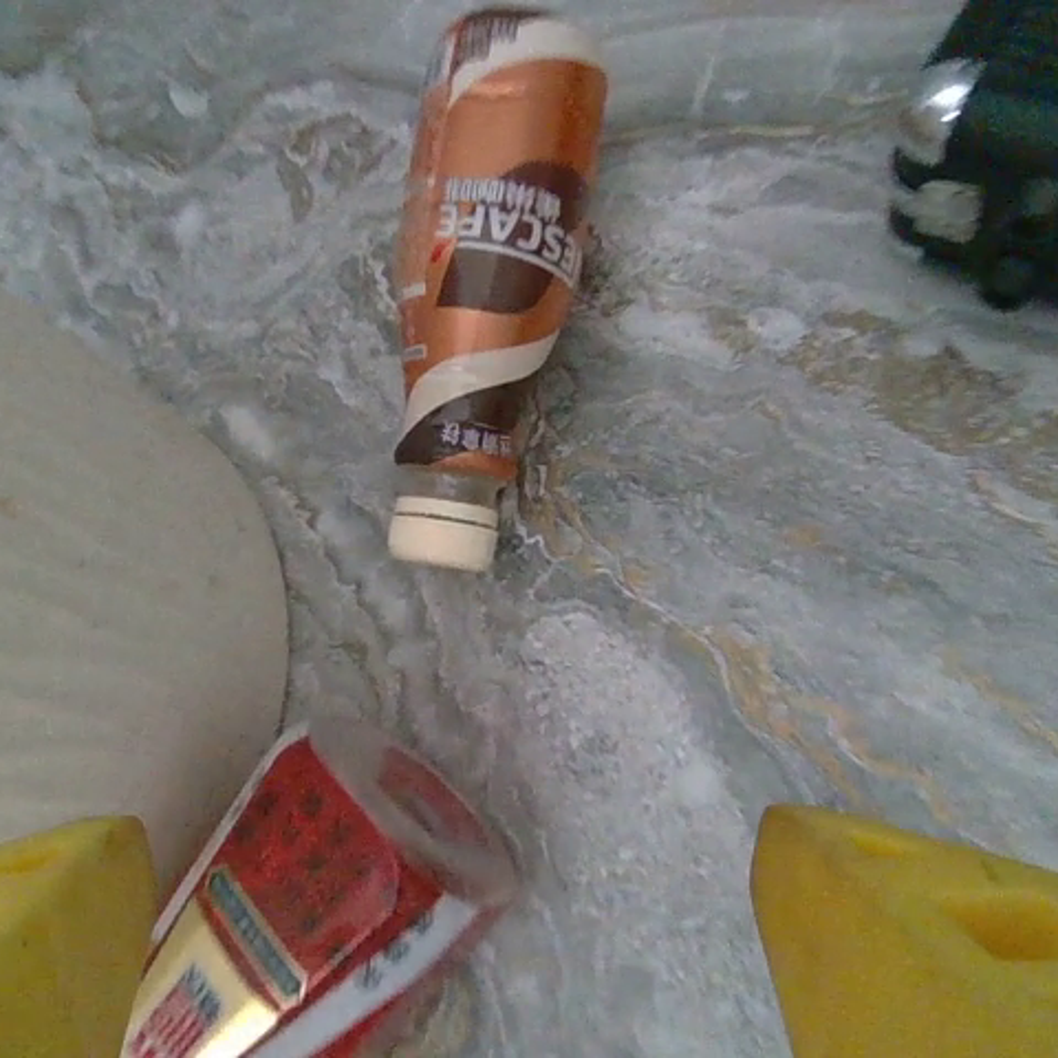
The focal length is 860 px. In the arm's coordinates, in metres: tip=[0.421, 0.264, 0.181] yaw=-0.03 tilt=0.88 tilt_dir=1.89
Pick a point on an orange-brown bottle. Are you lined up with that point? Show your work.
Orange-brown bottle: at (501, 175)
Spot straight below the gripper: (680, 854)
Error right in the image ≈ -0.020 m
Error up in the image ≈ 0.181 m
Image right, in the arm's axes = (cos(yaw), sin(yaw)) = (cos(-0.03), sin(-0.03)) = (1.000, -0.030)
Image up, in the arm's axes = (-sin(yaw), cos(yaw)) = (0.030, 1.000)
Move = error right × image right + error up × image up = -0.020 × (1.000, -0.030) + 0.181 × (0.030, 1.000) = (-0.015, 0.182) m
Target = tip + move = (0.421, 0.264) + (-0.015, 0.182) = (0.406, 0.446) m
Distance to move = √((-0.015)² + 0.182²) = 0.183 m
Lined up (within 0.02 m)? 0.183 ≥ 0.02, so no
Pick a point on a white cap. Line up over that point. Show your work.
White cap: at (448, 534)
Spot straight below the gripper: (680, 854)
Error right in the image ≈ -0.051 m
Error up in the image ≈ 0.087 m
Image right, in the arm's axes = (cos(yaw), sin(yaw)) = (cos(-0.03), sin(-0.03)) = (1.000, -0.030)
Image up, in the arm's axes = (-sin(yaw), cos(yaw)) = (0.030, 1.000)
Move = error right × image right + error up × image up = -0.051 × (1.000, -0.030) + 0.087 × (0.030, 1.000) = (-0.048, 0.089) m
Target = tip + move = (0.421, 0.264) + (-0.048, 0.089) = (0.373, 0.353) m
Distance to move = √((-0.048)² + 0.089²) = 0.101 m
Already lined up (within 0.02 m)? 0.101 ≥ 0.02, so no
